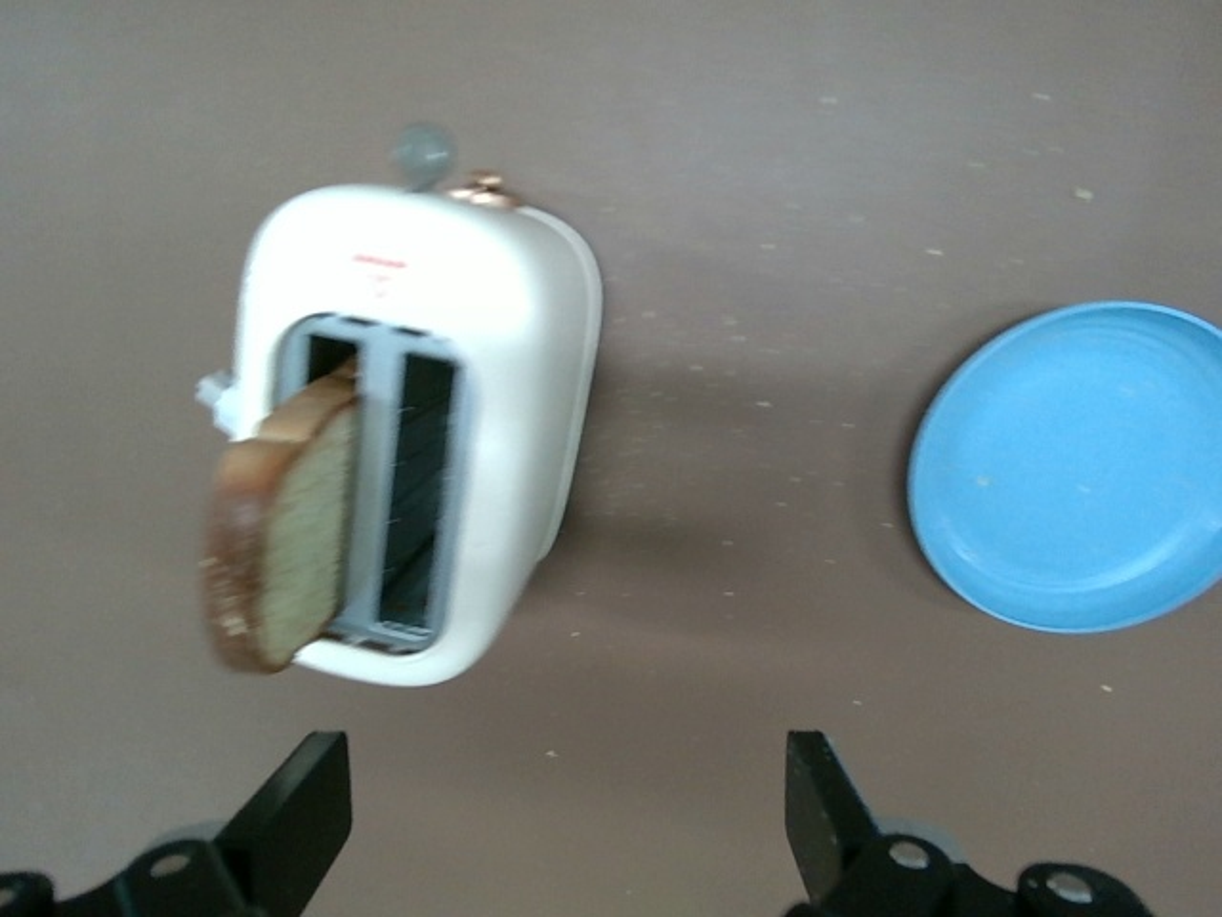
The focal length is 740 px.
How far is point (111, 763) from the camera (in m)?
0.586
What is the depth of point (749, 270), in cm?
43.1
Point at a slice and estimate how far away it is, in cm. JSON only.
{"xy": [281, 495], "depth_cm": 26.0}
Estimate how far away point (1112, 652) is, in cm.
47.5
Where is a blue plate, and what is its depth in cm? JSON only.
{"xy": [1066, 467], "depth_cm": 43.7}
